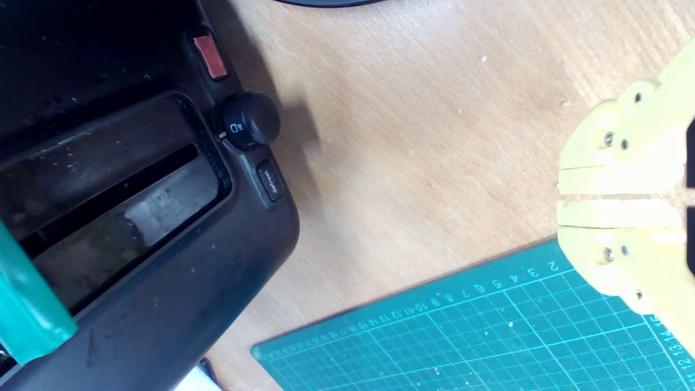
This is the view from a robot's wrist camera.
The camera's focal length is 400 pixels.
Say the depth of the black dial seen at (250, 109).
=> About 30 centimeters from the camera.
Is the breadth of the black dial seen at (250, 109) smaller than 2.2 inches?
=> Yep
